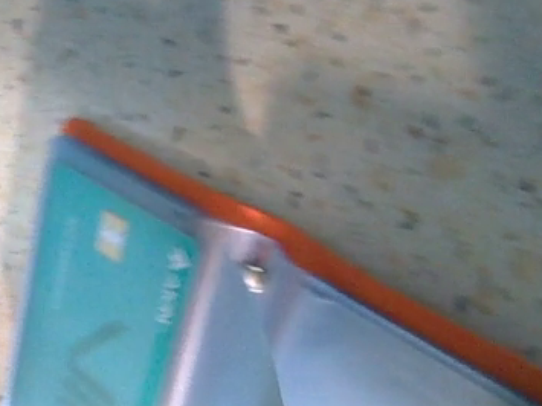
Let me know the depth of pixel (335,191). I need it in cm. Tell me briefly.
The distance from the camera to pixel (335,191) is 12.2cm.
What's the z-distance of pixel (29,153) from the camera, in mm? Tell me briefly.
Along the camera's viewing axis, pixel (29,153) is 177mm out.
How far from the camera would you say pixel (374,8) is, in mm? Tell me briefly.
In camera coordinates, pixel (374,8) has a depth of 115mm.
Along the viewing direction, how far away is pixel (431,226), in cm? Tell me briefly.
Pixel (431,226) has a depth from the camera of 11.2cm.
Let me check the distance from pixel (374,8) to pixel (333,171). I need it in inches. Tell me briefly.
The 3D distance between pixel (374,8) and pixel (333,171) comes to 1.2in.
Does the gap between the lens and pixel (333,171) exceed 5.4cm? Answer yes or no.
yes
